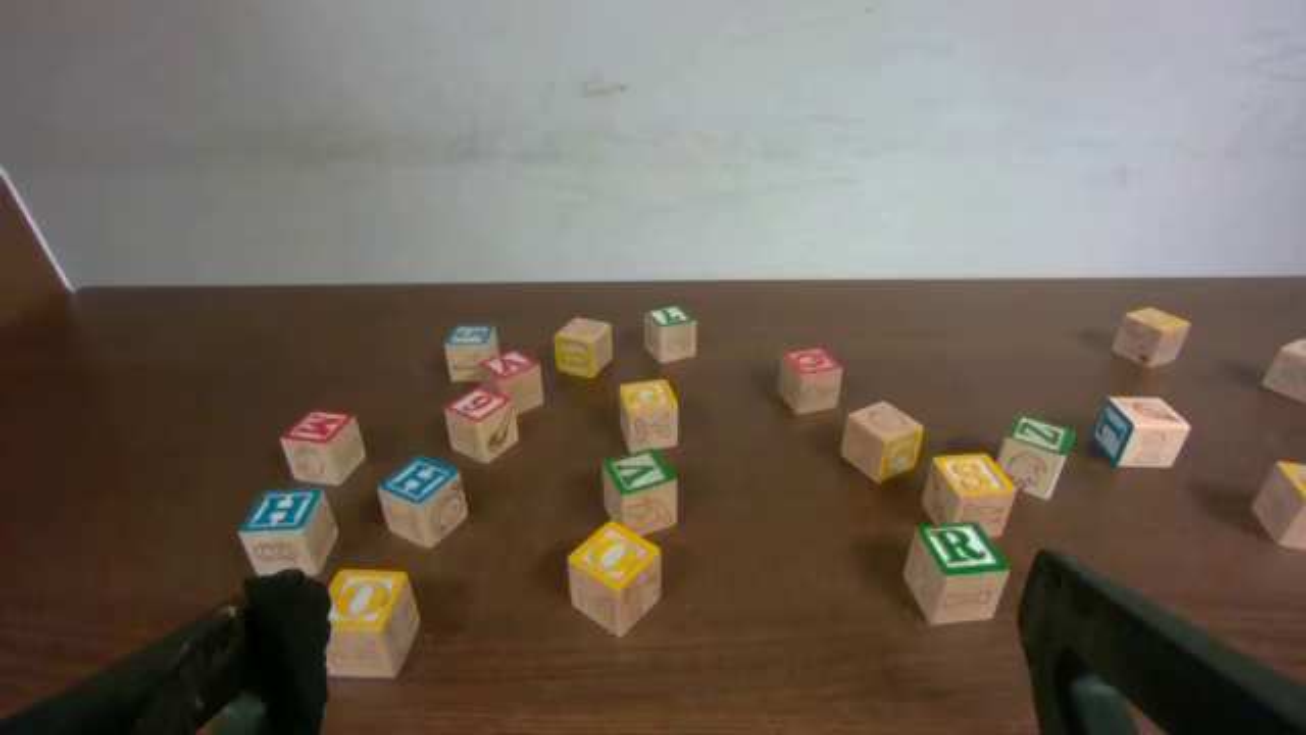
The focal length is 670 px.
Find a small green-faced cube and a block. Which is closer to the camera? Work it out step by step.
Small green-faced cube: at (637, 472), depth ≈ 33.9 cm
Block: at (615, 562), depth ≈ 28.8 cm
Depths: 28.8 < 33.9
Closer to the camera: block
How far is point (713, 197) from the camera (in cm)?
58.9
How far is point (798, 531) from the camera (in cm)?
34.6
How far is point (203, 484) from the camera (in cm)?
38.3
